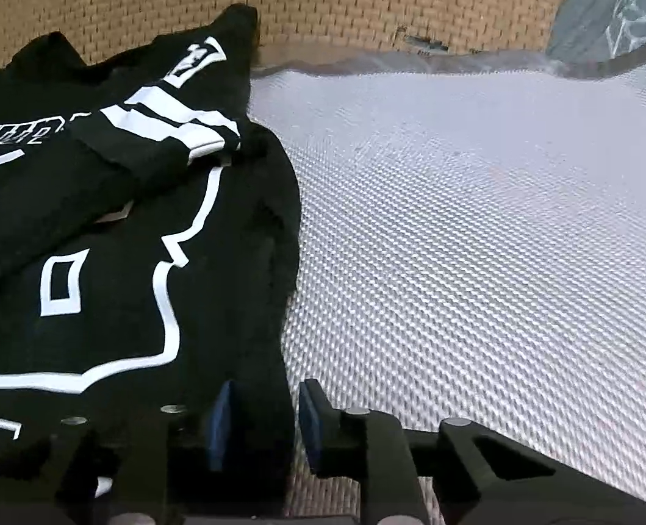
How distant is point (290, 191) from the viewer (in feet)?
0.74

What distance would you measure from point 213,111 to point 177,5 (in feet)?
0.66

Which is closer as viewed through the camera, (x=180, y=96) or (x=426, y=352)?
(x=426, y=352)

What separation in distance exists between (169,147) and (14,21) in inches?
15.55

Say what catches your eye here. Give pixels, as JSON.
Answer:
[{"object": "mat", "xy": [540, 251]}]

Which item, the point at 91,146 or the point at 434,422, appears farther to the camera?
the point at 91,146

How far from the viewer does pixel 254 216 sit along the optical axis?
0.22 metres

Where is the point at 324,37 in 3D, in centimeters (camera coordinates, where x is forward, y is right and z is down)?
(38.3, 0.6, -20.5)

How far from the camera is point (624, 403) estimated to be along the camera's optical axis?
130mm

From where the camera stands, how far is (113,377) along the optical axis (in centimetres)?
16.0

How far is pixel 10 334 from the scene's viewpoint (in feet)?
0.59

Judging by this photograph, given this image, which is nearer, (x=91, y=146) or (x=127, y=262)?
(x=127, y=262)

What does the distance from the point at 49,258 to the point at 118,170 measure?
0.07 meters

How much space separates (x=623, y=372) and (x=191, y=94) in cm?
30.1

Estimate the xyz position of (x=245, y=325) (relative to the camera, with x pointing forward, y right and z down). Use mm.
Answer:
(169, -29, 23)

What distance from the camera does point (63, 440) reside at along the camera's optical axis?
71 millimetres

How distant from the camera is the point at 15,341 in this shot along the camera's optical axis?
0.18 m

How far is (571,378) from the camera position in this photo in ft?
0.46
